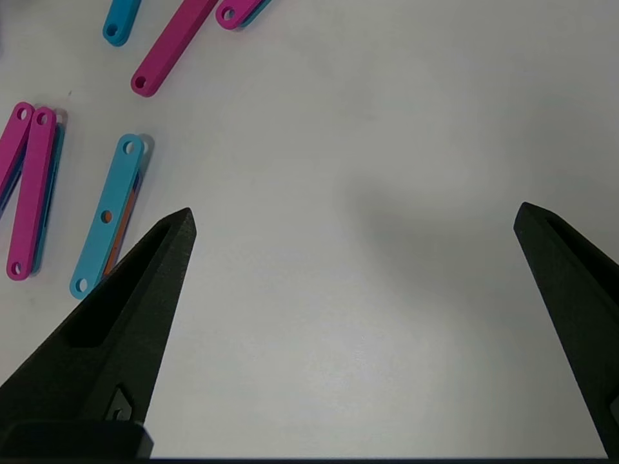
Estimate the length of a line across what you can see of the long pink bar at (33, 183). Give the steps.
Real span ≈ 12.8 cm
Endpoints: (18, 279), (46, 108)
Apparent span = √((46 − 18)² + (279 − 108)²) = 173 px
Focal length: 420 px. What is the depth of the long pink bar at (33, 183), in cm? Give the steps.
Depth = focal length × real span ÷ apparent span = 420 × 12.8 ÷ 173 = 31.1 cm
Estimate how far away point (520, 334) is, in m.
0.23
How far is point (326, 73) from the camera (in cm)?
26.9
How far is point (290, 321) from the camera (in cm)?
25.9
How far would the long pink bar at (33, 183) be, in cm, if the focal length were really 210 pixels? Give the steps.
Depth = focal length × real span ÷ apparent span = 210 × 12.8 ÷ 173 = 15.5 cm
